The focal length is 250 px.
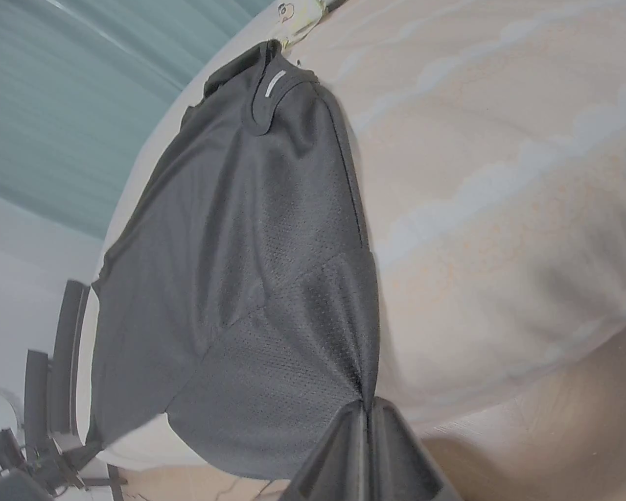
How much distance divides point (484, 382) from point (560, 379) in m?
0.401

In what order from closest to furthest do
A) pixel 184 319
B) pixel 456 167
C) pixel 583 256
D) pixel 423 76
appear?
pixel 583 256 → pixel 456 167 → pixel 423 76 → pixel 184 319

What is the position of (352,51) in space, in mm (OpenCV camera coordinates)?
(25, -161, 176)

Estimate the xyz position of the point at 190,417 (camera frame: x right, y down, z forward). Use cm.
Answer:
(-8.3, 10.3, 13.8)

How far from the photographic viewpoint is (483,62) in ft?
0.306

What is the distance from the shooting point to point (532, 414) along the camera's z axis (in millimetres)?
263

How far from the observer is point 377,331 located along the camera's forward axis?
0.086m

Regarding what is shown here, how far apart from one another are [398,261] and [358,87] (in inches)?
4.85

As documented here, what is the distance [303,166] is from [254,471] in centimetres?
16.5

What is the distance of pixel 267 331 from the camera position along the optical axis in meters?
0.112

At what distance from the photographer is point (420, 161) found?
0.316 ft

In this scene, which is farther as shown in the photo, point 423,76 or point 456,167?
point 423,76

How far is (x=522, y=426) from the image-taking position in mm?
265

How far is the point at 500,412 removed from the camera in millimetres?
302

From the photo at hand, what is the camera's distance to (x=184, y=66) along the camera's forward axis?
4.268 feet

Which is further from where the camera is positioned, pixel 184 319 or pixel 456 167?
pixel 184 319

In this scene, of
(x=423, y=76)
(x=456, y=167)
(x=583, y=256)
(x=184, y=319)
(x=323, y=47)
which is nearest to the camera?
(x=583, y=256)

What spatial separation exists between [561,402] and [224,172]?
1.793ft

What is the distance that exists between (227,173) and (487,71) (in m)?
0.175

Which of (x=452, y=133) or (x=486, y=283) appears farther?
(x=452, y=133)

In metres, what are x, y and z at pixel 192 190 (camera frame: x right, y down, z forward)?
(-0.110, -0.055, 0.223)

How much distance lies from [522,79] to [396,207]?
0.086 metres

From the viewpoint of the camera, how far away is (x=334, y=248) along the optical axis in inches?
3.93
